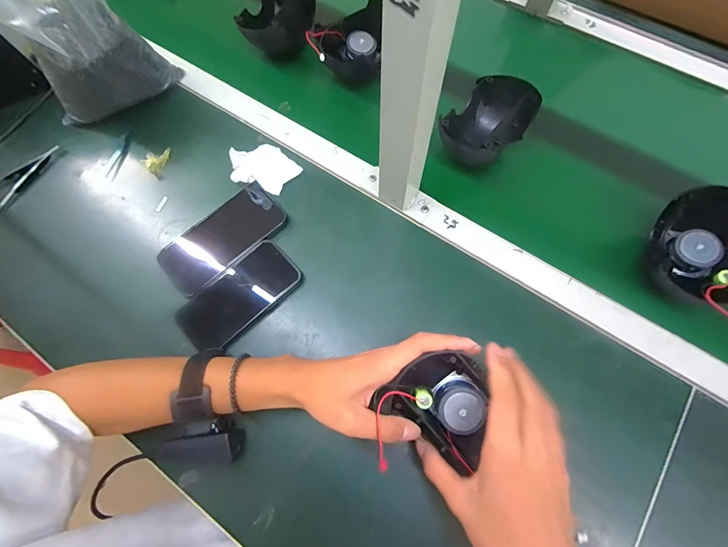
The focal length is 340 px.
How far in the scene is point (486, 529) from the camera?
25.4 centimetres

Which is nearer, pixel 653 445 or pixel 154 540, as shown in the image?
pixel 154 540

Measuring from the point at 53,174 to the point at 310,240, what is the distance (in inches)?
15.34

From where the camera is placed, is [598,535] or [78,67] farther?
[78,67]

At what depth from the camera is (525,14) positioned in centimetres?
60.3

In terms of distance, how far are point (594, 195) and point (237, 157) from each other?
0.540 meters

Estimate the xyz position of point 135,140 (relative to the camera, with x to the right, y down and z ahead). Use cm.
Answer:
(-33.3, -19.4, 49.6)

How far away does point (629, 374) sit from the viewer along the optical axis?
14.87 inches

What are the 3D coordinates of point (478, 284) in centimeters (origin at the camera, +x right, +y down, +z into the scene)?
(14.5, 1.4, 43.3)

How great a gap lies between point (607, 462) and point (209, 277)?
0.488 meters

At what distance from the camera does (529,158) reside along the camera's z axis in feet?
1.910

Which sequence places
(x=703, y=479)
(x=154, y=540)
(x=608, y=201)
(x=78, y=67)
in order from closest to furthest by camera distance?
1. (x=154, y=540)
2. (x=703, y=479)
3. (x=78, y=67)
4. (x=608, y=201)

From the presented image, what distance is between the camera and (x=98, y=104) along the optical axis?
471mm

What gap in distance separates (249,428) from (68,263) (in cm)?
31.9

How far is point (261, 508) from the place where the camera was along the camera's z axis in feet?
1.130

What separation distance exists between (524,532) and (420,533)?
129 millimetres

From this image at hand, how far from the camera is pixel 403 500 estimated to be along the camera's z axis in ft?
1.126

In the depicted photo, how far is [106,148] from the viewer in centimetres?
49.5

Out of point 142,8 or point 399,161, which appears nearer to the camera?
point 399,161

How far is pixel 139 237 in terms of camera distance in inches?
17.61

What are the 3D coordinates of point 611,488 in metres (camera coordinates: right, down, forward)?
(0.252, 0.219, 0.347)

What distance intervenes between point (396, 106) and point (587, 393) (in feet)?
1.216

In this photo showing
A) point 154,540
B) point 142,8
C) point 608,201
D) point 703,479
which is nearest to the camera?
point 154,540
